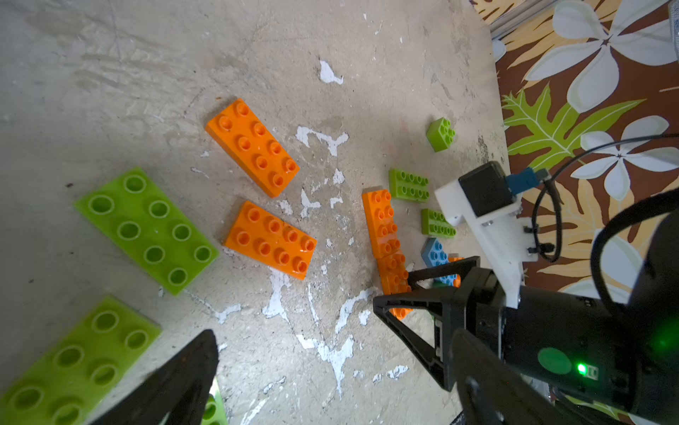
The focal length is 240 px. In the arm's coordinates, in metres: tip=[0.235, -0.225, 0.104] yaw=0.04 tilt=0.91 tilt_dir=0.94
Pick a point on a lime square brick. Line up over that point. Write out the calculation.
Lime square brick: pixel (131, 210)
Spot straight below the gripper: (252, 308)
Offset right in the image ≈ -0.072 m
Offset up in the image ≈ 0.055 m
Image right, in the arm's axes = (cos(yaw), sin(yaw)) = (cos(0.04), sin(0.04)) = (0.999, 0.040)
Image up, in the arm's axes = (-sin(yaw), cos(yaw)) = (-0.040, 0.999)
Move = offset right × image right + offset up × image up = -0.072 × (0.999, 0.040) + 0.055 × (-0.040, 0.999) = (-0.074, 0.052) m
Goal = tip + move = (0.235, -0.225) + (-0.074, 0.052) = (0.161, -0.173) m
Length of the move = √((-0.074)² + 0.052²) = 0.090 m
Lined up already (within 0.02 m)? 0.090 ≥ 0.02, so no
